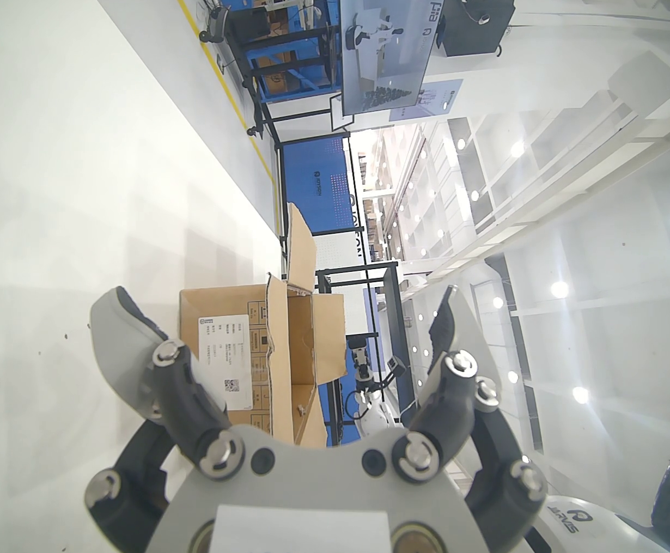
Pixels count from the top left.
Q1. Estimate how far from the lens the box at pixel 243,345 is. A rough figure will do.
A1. 14 in.

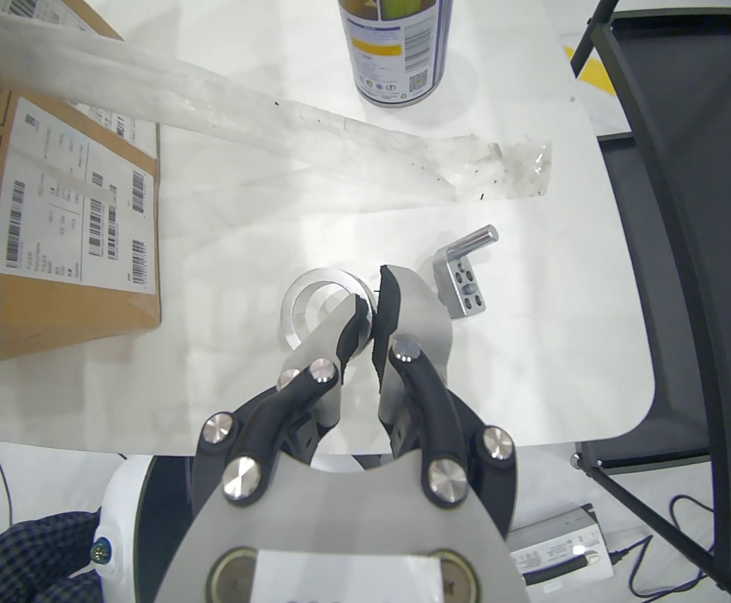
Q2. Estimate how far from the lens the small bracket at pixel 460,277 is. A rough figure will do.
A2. 6 in.

